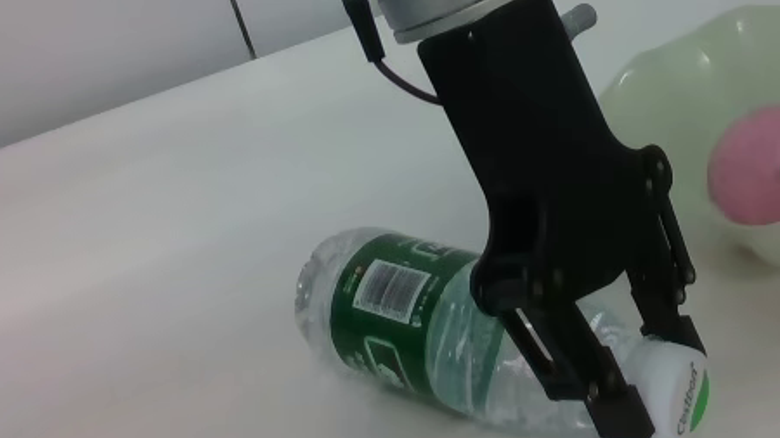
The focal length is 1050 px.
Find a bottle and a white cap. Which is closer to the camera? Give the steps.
Bottle: pixel (385, 307), depth ≈ 41.1 cm
White cap: pixel (669, 376), depth ≈ 35.0 cm
Depths: 35.0 < 41.1
Closer: white cap
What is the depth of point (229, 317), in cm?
52.4
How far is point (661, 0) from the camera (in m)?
0.79
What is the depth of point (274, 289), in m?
0.54
